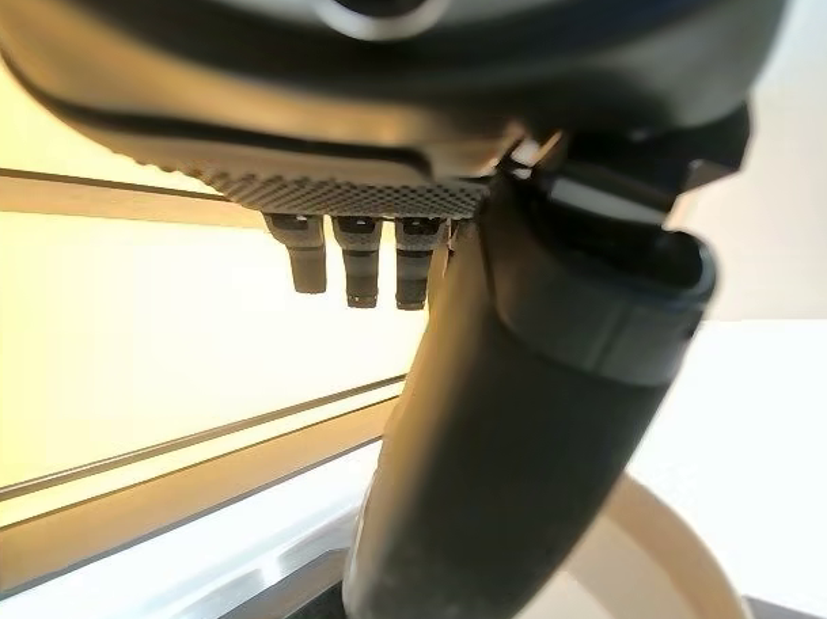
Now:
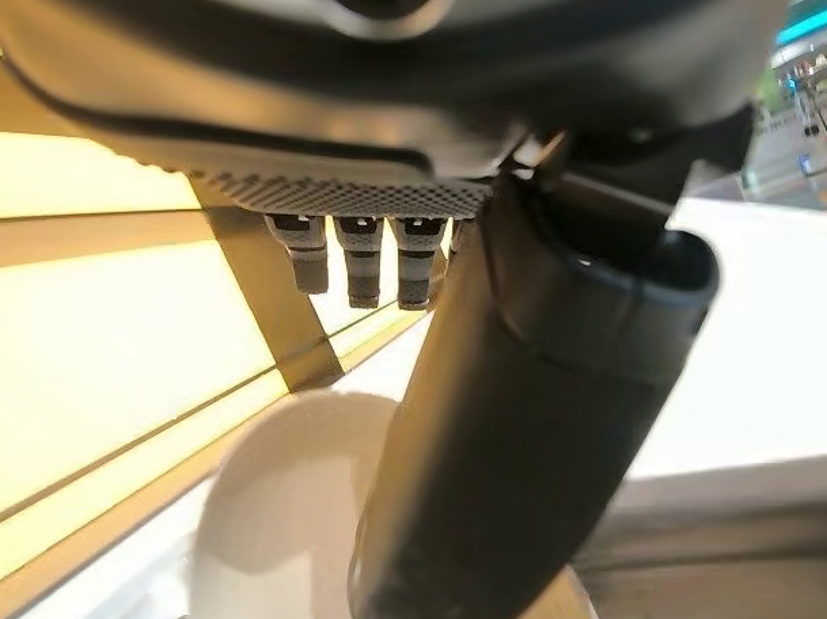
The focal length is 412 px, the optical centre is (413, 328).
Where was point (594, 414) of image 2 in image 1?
on the gripper
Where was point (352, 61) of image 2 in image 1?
on the gripper
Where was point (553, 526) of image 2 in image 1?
on the gripper
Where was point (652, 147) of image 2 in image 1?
on the gripper
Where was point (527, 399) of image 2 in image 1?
on the gripper
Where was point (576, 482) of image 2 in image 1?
on the gripper
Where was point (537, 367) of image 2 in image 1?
on the gripper
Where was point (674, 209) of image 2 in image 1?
on the gripper
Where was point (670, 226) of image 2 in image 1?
on the gripper
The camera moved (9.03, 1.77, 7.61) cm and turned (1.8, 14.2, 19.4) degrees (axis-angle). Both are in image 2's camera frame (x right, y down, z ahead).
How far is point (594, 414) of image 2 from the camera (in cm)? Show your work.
Match in image 1: it moves with the camera, so can't triangulate
Estimated depth ≈ 6.0 cm
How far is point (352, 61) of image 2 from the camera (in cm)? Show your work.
Match in image 1: it moves with the camera, so can't triangulate
Estimated depth ≈ 4.5 cm
